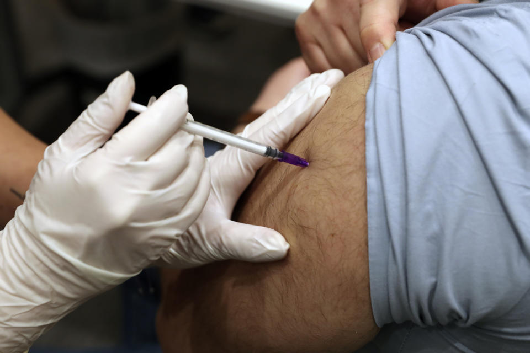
**what is distance of the white latex glove at (240, 175) to the camera**
about 46.3 cm

**Can you estimate how wide the white latex glove at (240, 175) actually is?**
about 7.8 cm

**How wide is the syringe, so I know how far to open the claw?**
about 0.6 cm

**Length of the straight line joining the white latex glove at (240, 175) and the syringe at (233, 139)?**
about 4.4 cm

